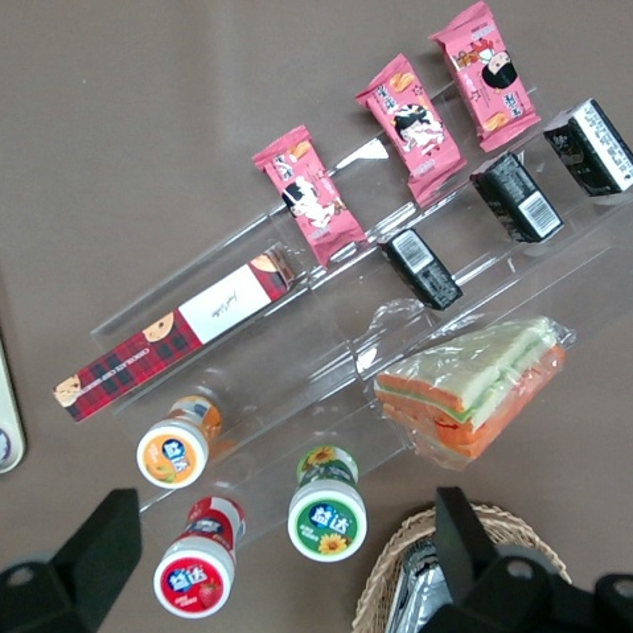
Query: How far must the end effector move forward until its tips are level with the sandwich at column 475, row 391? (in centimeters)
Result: About 16.0cm
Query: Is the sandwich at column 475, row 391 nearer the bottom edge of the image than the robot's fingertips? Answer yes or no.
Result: No
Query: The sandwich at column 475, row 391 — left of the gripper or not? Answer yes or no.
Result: No
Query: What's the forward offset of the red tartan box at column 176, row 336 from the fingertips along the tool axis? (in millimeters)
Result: About 300mm
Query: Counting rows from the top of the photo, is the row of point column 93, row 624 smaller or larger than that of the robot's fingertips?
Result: Larger
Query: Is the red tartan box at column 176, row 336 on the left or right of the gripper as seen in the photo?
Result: Left
